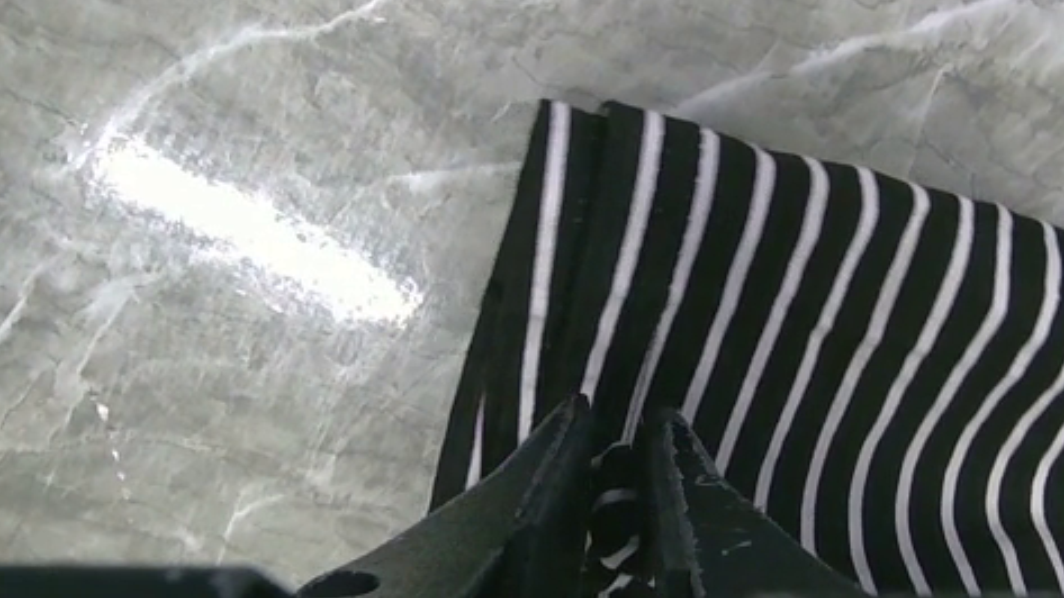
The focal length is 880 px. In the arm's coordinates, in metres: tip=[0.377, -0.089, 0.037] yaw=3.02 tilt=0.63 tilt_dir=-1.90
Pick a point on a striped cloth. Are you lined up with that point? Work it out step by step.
Striped cloth: pixel (975, 399)
Going straight down, the gripper lands at: (611, 399)
Offset right in the picture ~ 0.072 m
Offset up in the picture ~ -0.004 m
Picture right, in the arm's axes = (cos(yaw), sin(yaw)) = (cos(3.02), sin(3.02)) = (-0.993, 0.121)
Picture up, in the arm's axes = (-sin(yaw), cos(yaw)) = (-0.121, -0.993)
Move = offset right * picture right + offset up * picture up = 0.072 * (-0.993, 0.121) + (-0.004) * (-0.121, -0.993) = (-0.071, 0.013) m
New position = tip + move = (0.377, -0.089) + (-0.071, 0.013) = (0.306, -0.076) m
Distance to move = sqrt((-0.071)**2 + 0.013**2) = 0.072 m
Lined up (within 0.02 m)? 0.072 >= 0.02, so no
